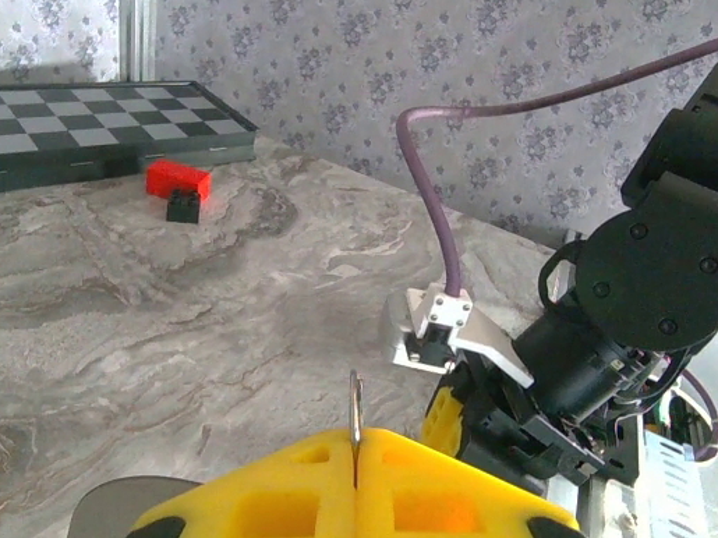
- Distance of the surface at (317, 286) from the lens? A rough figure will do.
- 513 mm
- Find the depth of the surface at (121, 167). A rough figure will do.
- 586 mm
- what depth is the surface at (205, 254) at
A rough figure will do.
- 513 mm
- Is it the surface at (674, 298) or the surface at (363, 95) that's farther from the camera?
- The surface at (363, 95)
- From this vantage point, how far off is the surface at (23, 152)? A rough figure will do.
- 510 mm
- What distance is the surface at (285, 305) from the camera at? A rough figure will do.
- 479 mm
